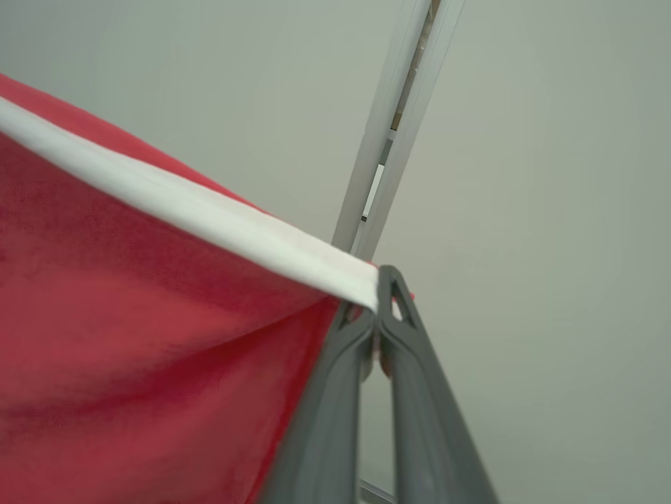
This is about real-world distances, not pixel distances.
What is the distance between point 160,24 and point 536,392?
0.92 metres

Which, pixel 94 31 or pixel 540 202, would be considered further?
pixel 94 31

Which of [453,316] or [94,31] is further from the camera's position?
[94,31]

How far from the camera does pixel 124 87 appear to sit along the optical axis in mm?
687

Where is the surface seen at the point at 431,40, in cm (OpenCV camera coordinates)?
(14.1, -31.0, 49.0)

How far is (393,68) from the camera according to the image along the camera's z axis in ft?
1.70

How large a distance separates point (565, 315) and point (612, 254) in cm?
11.2

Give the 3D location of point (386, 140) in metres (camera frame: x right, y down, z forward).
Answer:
(0.081, -0.177, 0.541)

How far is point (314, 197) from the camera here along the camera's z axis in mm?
607

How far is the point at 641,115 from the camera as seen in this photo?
16.46 inches

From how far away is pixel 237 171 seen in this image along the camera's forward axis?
647 mm

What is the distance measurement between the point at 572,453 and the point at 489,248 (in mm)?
387

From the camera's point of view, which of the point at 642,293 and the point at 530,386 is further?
the point at 530,386

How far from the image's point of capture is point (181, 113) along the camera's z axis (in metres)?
0.66

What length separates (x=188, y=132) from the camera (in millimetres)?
663

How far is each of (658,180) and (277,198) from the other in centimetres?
58.2

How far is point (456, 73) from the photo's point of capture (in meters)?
0.49

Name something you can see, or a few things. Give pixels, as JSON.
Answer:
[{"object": "garment", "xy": [92, 337]}]
